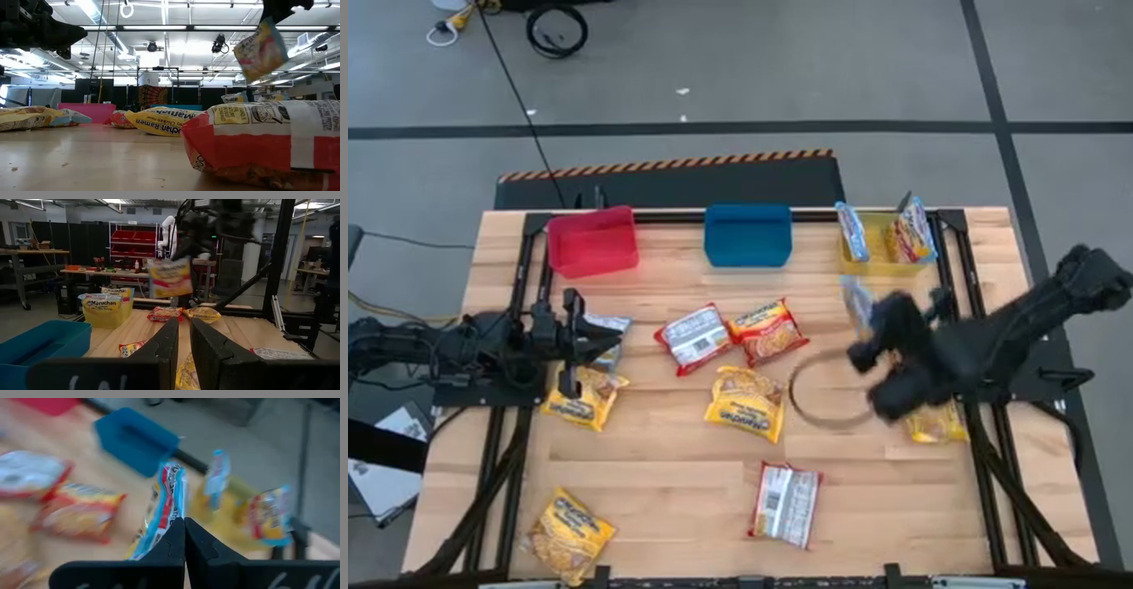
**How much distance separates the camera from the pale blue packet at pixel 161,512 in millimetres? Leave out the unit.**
135

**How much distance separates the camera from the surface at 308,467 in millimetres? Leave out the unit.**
2309

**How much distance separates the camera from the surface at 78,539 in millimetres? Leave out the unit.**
314

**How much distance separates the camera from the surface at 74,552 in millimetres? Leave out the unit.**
299

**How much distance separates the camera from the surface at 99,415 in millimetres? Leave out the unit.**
532

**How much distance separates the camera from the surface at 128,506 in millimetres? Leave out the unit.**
377

